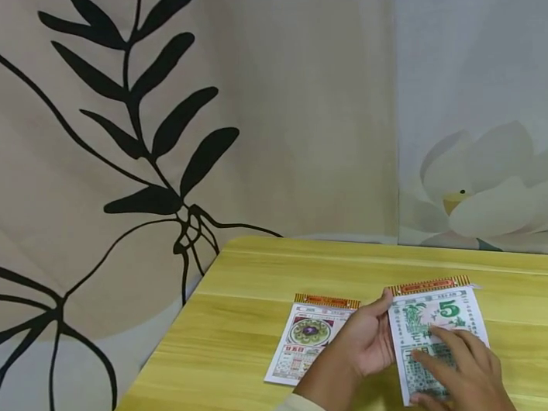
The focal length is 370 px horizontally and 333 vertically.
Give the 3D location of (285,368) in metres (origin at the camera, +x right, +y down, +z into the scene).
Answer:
(0.018, 0.285, 0.585)

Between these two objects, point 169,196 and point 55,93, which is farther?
point 169,196

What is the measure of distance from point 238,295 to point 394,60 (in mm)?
543

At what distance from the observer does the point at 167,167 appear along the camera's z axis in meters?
0.700

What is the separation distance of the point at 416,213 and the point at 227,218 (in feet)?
1.362

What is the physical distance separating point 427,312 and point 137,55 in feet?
1.897

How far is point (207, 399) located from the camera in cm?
57.9

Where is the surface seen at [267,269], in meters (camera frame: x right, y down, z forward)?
(-0.011, 0.149, 0.796)

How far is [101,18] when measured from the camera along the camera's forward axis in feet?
1.851

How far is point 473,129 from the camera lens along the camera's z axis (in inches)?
22.40

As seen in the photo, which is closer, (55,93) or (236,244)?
(55,93)

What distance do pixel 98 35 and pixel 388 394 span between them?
689 mm

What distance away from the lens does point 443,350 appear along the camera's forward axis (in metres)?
0.436

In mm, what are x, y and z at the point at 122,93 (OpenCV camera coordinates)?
(-214, -180, 612)

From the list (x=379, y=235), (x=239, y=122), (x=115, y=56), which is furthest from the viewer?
(x=379, y=235)

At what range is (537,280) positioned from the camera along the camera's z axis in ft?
2.093

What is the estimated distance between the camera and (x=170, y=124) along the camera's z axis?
2.195 feet

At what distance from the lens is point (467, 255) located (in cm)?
73.0

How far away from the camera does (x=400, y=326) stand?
0.473m

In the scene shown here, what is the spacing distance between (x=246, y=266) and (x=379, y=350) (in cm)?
40.3

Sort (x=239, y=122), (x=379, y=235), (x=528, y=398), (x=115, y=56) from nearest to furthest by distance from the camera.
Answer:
(x=528, y=398), (x=115, y=56), (x=239, y=122), (x=379, y=235)

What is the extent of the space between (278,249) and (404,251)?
28.1 centimetres

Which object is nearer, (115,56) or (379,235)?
(115,56)
